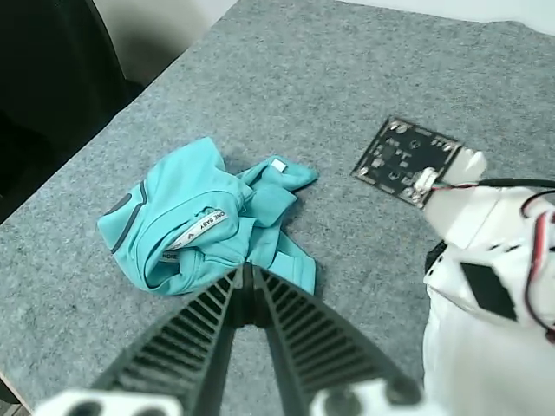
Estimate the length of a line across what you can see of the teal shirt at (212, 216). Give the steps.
Actual span ≈ 16.1 cm
Endpoints: (101, 216), (284, 216)
Span in pixels = 284 − 101 = 183 px
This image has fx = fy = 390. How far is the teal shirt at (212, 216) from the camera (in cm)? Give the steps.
Depth = focal length × actual span / span in pixels = 390 × 16.1 / 183 = 34.3 cm
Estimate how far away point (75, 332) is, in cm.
34.4
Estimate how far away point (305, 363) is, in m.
0.086
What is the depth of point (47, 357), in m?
0.337
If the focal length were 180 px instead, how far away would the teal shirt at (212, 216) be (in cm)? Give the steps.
Depth = focal length × actual span / span in pixels = 180 × 16.1 / 183 = 15.8 cm
